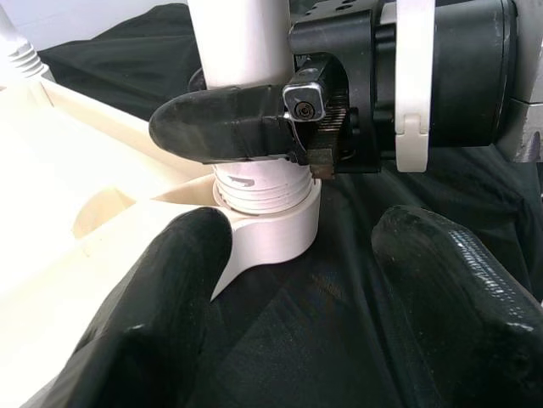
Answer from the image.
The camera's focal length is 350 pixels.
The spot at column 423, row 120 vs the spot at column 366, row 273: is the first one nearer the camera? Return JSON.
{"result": true}
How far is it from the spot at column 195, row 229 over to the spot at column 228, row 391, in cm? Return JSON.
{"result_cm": 9.4}
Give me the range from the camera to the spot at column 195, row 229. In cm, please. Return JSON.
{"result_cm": 8.2}
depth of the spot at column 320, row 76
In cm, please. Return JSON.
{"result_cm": 10.1}
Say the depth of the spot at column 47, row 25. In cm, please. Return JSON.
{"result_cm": 44.9}
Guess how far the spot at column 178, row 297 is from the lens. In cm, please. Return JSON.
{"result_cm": 6.4}
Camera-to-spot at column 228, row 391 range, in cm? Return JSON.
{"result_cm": 14.3}
